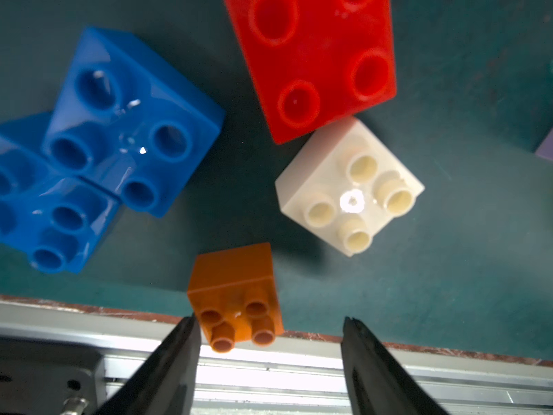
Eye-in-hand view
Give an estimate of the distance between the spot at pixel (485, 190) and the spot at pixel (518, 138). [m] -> Estimated: 0.019 metres.
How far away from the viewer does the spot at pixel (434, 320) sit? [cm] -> It's 13.2 centimetres away.
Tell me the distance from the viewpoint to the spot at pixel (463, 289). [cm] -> 12.1 centimetres or so.
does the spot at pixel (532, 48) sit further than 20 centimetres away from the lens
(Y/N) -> N
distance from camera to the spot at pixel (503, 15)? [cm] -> It's about 6.4 centimetres away.
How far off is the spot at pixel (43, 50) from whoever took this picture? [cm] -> It's 5.8 centimetres away.
